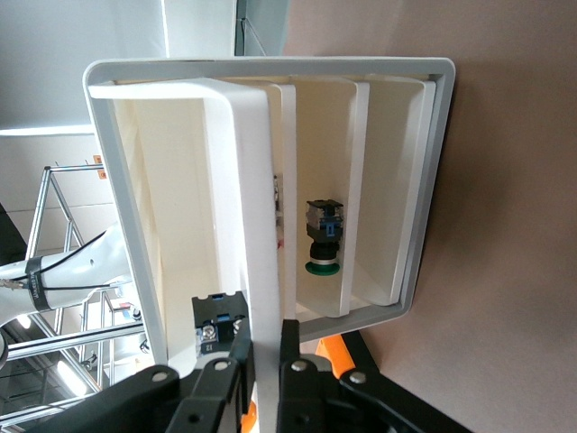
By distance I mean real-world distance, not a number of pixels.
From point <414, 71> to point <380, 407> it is 0.273 m.
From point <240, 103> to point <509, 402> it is 0.339 m.
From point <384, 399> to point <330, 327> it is 0.300 m.
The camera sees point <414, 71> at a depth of 0.290 m.
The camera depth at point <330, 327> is 0.392 m.
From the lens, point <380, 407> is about 0.097 m away.
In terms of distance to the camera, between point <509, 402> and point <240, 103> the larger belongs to point <509, 402>.
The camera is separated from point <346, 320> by 0.399 m.
